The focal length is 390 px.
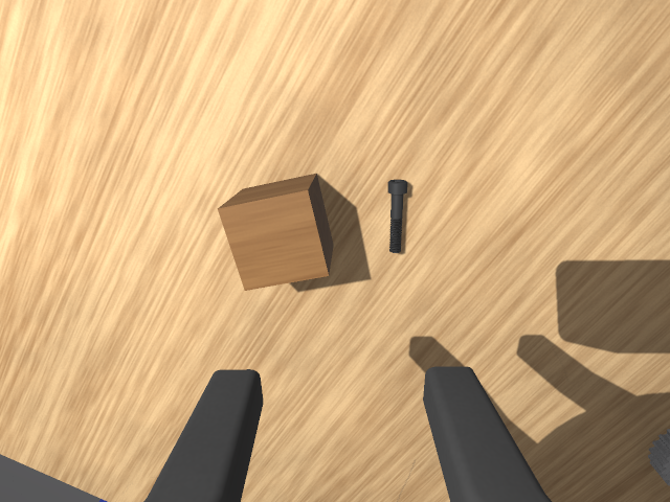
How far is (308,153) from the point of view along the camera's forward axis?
0.511 feet

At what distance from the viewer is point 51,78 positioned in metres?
0.150

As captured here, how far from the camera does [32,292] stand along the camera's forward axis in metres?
0.186

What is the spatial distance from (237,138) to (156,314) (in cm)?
9.4

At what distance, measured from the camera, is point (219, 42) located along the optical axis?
0.143m

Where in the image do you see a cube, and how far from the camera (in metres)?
[278,232], 0.135 metres

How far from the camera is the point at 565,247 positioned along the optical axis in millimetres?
165

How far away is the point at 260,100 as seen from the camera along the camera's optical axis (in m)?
0.149

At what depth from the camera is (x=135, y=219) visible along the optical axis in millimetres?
170

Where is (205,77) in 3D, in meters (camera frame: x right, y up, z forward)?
(-0.049, 0.066, 0.147)

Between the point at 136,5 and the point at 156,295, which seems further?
the point at 156,295

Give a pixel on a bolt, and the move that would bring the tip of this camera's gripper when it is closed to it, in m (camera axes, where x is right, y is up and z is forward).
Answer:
[396, 212], offset (0.023, 0.043, 0.078)

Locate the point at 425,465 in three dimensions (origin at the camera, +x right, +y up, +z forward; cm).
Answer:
(5.0, -11.8, 21.4)

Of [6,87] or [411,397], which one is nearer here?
[6,87]

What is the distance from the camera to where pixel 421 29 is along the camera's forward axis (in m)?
0.138

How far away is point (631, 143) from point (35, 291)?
0.266 meters

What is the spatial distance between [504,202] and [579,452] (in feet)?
0.482

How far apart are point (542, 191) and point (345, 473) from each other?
0.179m

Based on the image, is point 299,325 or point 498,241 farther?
point 299,325
